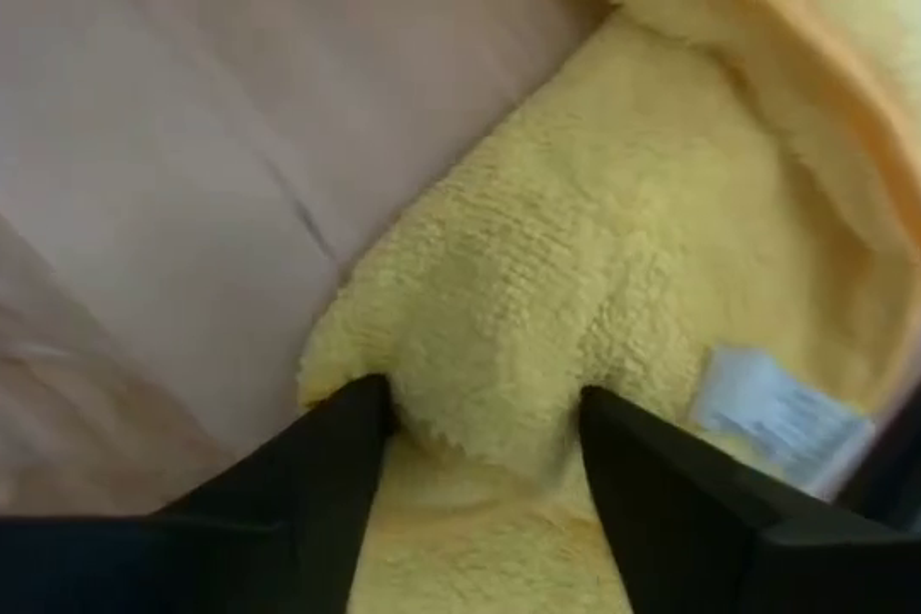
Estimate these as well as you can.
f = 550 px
Q: The white tag @ (768, 401): lateral and vertical shift needed to align the TCP?
A: 2.4in right; 0.1in down.
Q: Please tell me the depth of the white tag @ (768, 401) as seen from the camera.
A: 4.5in.
